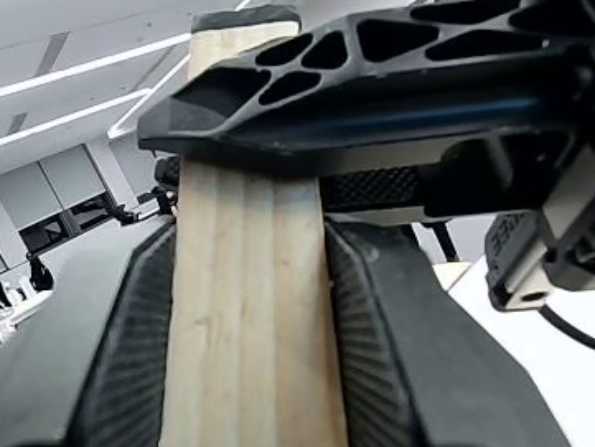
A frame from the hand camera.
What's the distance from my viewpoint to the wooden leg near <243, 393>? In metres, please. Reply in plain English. The estimated depth of the wooden leg near <243, 393> from the camera is 0.082 m.
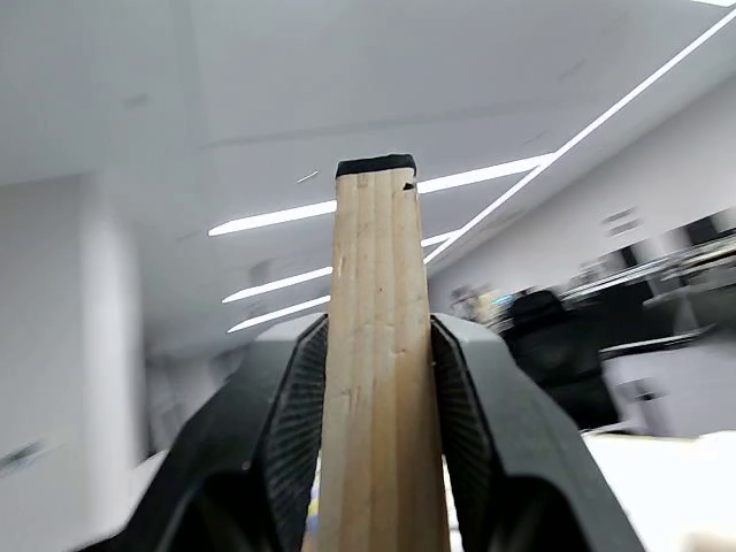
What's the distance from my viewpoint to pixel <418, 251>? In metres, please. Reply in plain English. The estimated depth of pixel <418, 251> from the camera is 0.107 m.
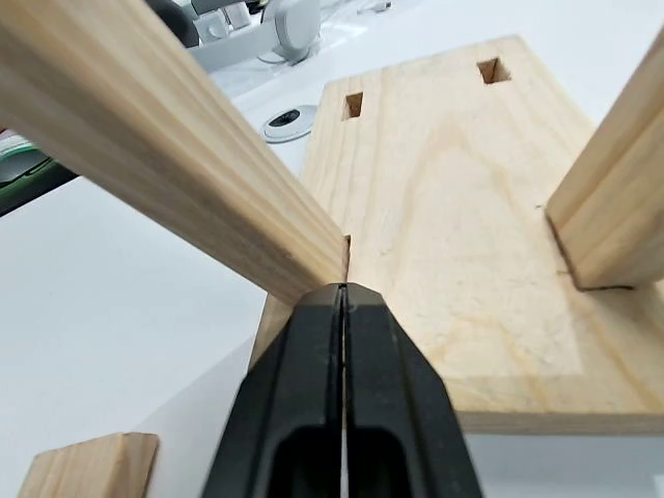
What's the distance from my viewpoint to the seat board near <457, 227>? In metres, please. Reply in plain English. The estimated depth of the seat board near <457, 227> from the camera is 0.113 m.
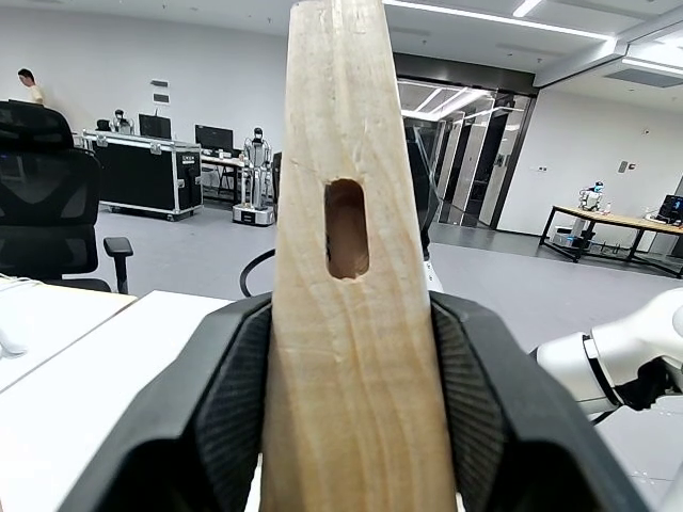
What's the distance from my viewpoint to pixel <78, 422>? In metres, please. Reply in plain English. The estimated depth of pixel <78, 422> from the camera is 0.425 m.
